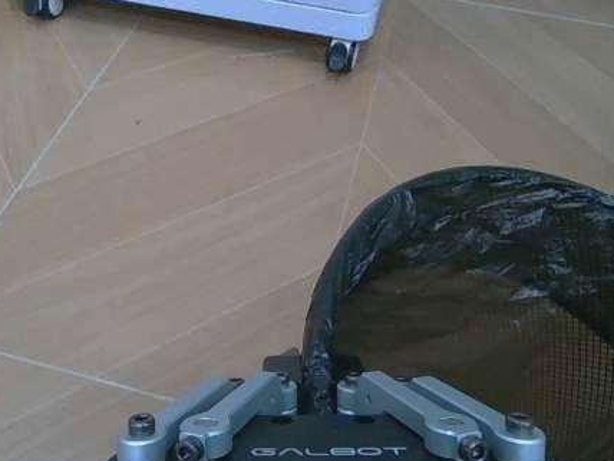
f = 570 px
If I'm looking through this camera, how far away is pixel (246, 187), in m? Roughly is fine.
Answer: 0.71 m
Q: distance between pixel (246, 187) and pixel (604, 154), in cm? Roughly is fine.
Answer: 49 cm
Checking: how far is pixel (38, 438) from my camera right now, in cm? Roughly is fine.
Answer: 50 cm
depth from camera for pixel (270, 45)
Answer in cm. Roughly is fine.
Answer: 88 cm
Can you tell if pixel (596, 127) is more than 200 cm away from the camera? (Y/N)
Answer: N
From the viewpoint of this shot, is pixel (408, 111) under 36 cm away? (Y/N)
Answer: N
